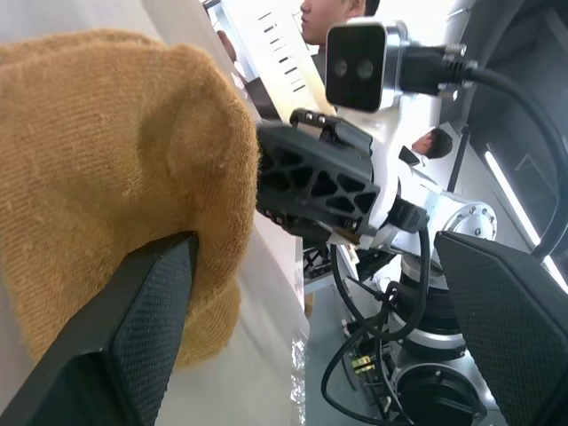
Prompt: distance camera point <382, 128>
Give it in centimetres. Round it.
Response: Approximately 17 cm

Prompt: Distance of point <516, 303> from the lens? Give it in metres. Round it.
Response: Approximately 0.07 m

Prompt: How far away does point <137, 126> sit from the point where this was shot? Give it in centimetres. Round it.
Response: Approximately 9 cm

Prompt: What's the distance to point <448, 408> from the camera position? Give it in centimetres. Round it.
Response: Approximately 26 cm

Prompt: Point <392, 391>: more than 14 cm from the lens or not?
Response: Yes

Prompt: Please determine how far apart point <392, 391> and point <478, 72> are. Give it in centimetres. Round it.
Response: Approximately 25 cm

